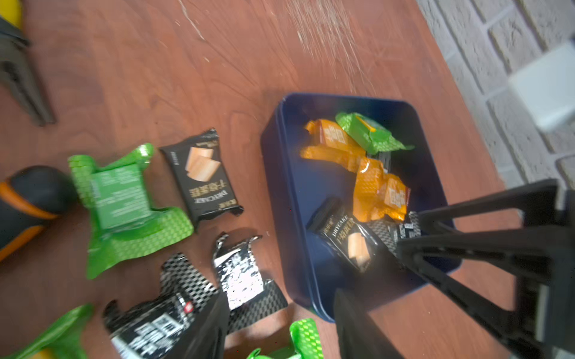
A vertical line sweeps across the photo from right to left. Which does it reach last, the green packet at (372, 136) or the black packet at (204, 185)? The black packet.
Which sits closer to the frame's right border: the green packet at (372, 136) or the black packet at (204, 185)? The green packet.
